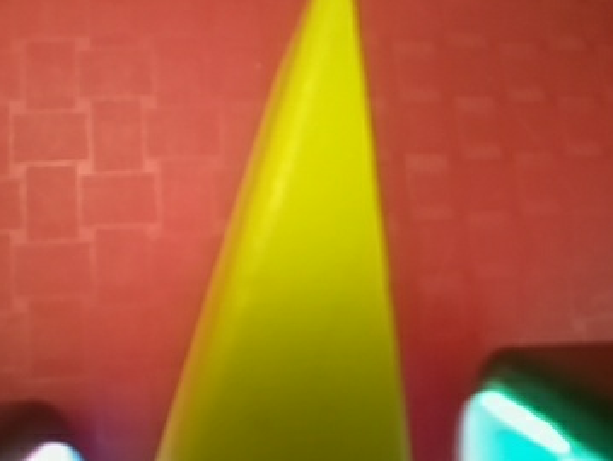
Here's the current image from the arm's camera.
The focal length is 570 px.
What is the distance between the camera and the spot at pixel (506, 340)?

The camera is 7.6 cm from the spot at pixel (506, 340).

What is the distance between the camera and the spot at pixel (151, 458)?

The camera is 6.6 cm from the spot at pixel (151, 458).

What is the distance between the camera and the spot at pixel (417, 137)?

The camera is 7.8 cm from the spot at pixel (417, 137).

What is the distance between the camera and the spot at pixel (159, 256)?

The camera is 7.0 cm from the spot at pixel (159, 256).

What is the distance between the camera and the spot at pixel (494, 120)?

The camera is 8.1 cm from the spot at pixel (494, 120).

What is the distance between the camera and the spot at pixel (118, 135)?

The camera is 7.1 cm from the spot at pixel (118, 135).

